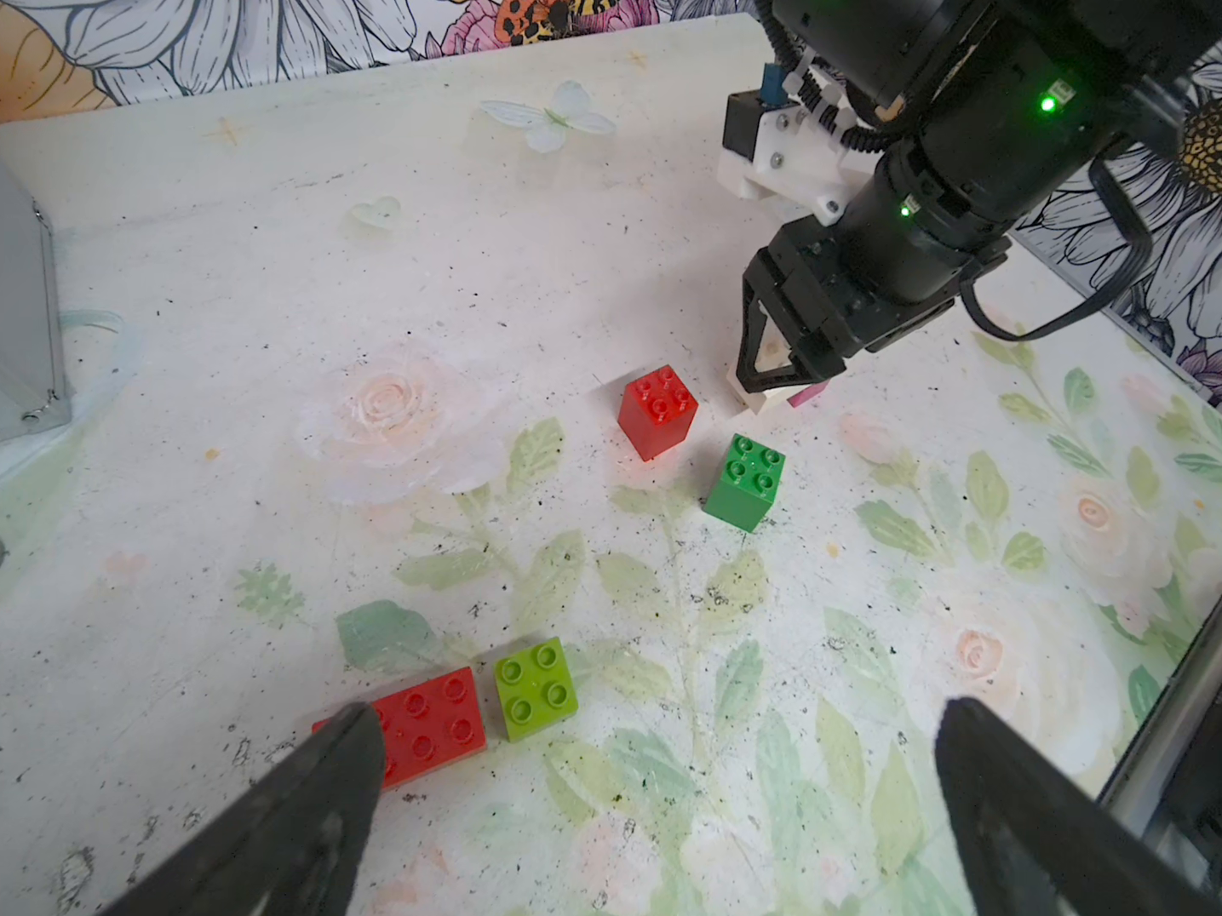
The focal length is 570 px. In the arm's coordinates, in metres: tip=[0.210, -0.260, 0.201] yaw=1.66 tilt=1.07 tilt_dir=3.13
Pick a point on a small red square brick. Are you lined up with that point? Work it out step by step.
Small red square brick: pixel (660, 405)
Going straight down, the gripper lands at: (589, 789)
Error right in the image ≈ 0.024 m
Error up in the image ≈ 0.172 m
Image right, in the arm's axes = (cos(yaw), sin(yaw)) = (cos(1.66), sin(1.66)) = (-0.089, 0.996)
Image up, in the arm's axes = (-sin(yaw), cos(yaw)) = (-0.996, -0.089)
Move = error right · image right + error up · image up = 0.024 · (-0.089, 0.996) + 0.172 · (-0.996, -0.089) = (-0.173, 0.009) m
Target = tip + move = (0.210, -0.260) + (-0.173, 0.009) = (0.037, -0.251) m
Distance to move = √((-0.173)² + 0.009²) = 0.173 m
Lined up (within 0.02 m)? 0.173 ≥ 0.02, so no
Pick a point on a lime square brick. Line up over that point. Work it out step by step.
Lime square brick: pixel (535, 678)
Going straight down, the gripper lands at: (589, 789)
Error right in the image ≈ -0.029 m
Error up in the image ≈ 0.039 m
Image right, in the arm's axes = (cos(yaw), sin(yaw)) = (cos(1.66), sin(1.66)) = (-0.089, 0.996)
Image up, in the arm's axes = (-sin(yaw), cos(yaw)) = (-0.996, -0.089)
Move = error right · image right + error up · image up = -0.029 · (-0.089, 0.996) + 0.039 · (-0.996, -0.089) = (-0.036, -0.032) m
Target = tip + move = (0.210, -0.260) + (-0.036, -0.032) = (0.174, -0.292) m
Distance to move = √((-0.036)² + (-0.032)²) = 0.048 m
Lined up to begin with (within 0.02 m)? 0.048 ≥ 0.02, so no
